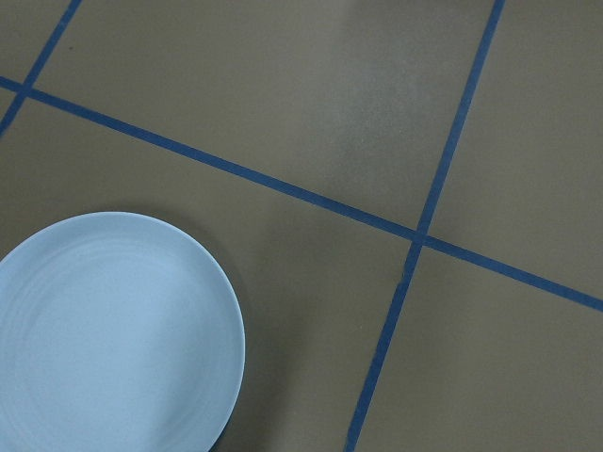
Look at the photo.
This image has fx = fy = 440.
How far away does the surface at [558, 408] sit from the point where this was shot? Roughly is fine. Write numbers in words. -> Thirty-seven centimetres.
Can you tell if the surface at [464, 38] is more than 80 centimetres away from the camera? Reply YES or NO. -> NO.
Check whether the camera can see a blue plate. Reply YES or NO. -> YES.
